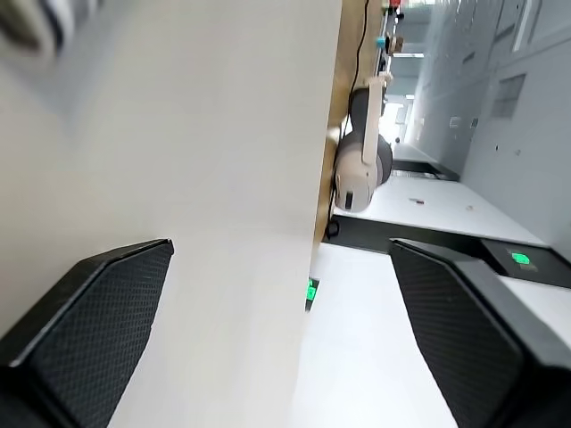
(1) What's the depth of the spot at pixel column 73, row 22 in this frame?
[a] 11.5 centimetres
[b] 6.6 centimetres
[c] 3.8 centimetres
Solution: [b] 6.6 centimetres
(2) Along the viewing direction, how far away is the spot at pixel column 419, row 262?
[a] 14.1 centimetres
[b] 7.8 centimetres
Solution: [b] 7.8 centimetres
(3) how far away is the spot at pixel column 37, row 180 from the camera in this shot
[a] 4.2 centimetres
[b] 6.7 centimetres
[c] 10.7 centimetres
Solution: [b] 6.7 centimetres
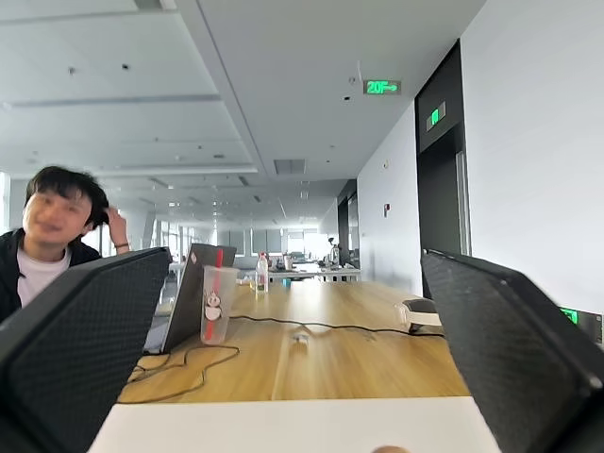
(4) What's the depth of the spot at pixel column 270, row 331 in this frame?
[a] 72.3 centimetres
[b] 107.5 centimetres
Solution: [a] 72.3 centimetres
(5) Along the viewing direction, how far away is the spot at pixel column 548, row 84?
[a] 181.4 centimetres
[b] 127.6 centimetres
Solution: [b] 127.6 centimetres
(6) how far away is the spot at pixel column 182, row 358 from the camera in this shot
[a] 95.6 centimetres
[b] 54.9 centimetres
Solution: [b] 54.9 centimetres
